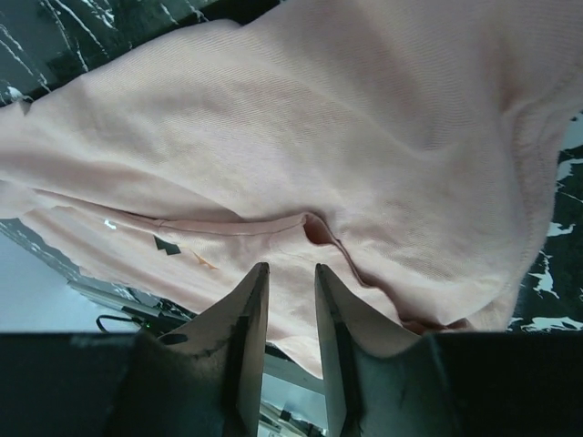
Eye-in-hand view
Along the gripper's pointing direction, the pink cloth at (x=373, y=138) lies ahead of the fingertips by 2.2cm.
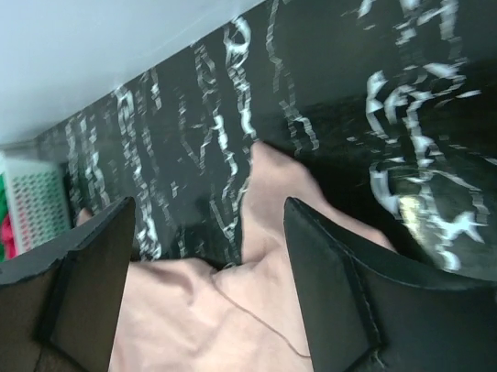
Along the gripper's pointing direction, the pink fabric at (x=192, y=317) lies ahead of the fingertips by 3.1cm.
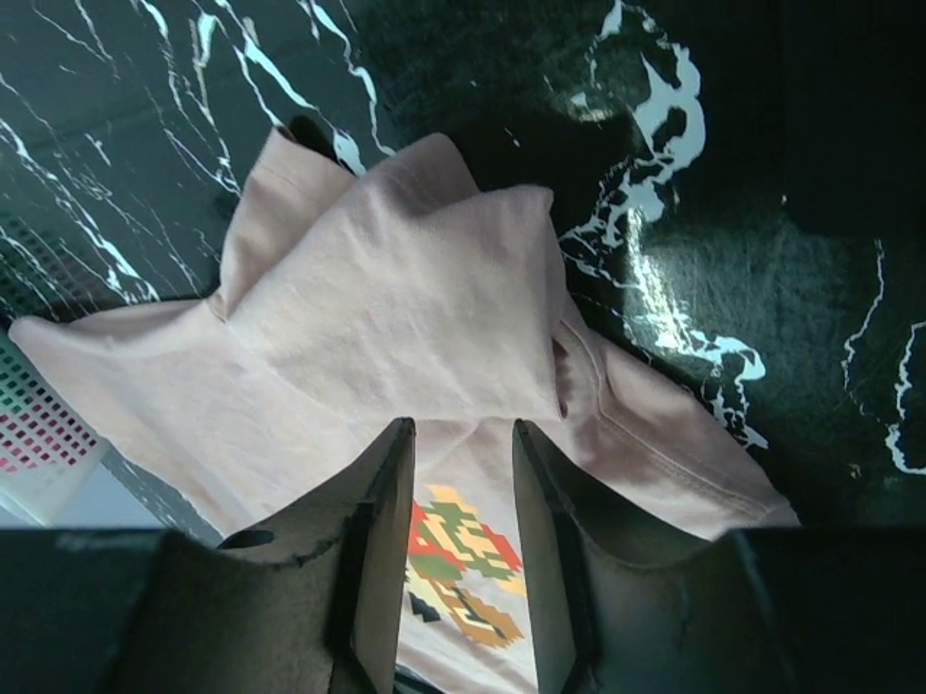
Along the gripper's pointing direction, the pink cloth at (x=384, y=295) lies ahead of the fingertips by 4.0cm.
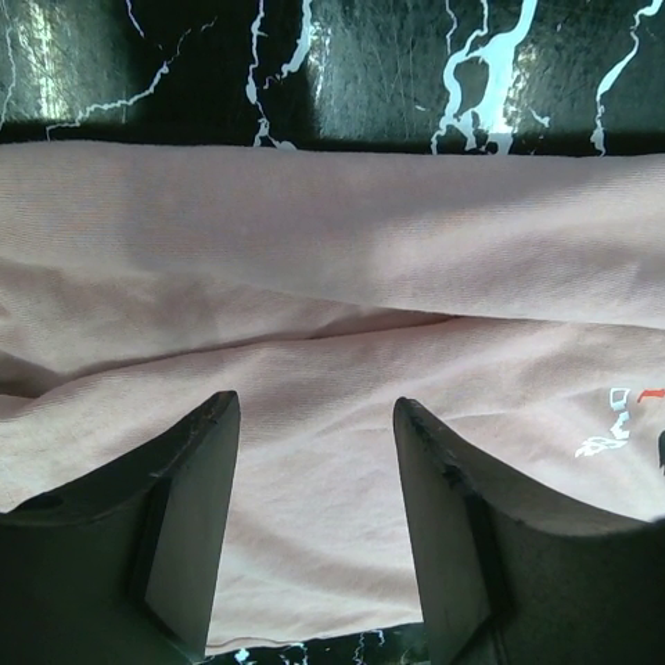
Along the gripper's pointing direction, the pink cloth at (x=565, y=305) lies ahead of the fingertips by 2.8cm.
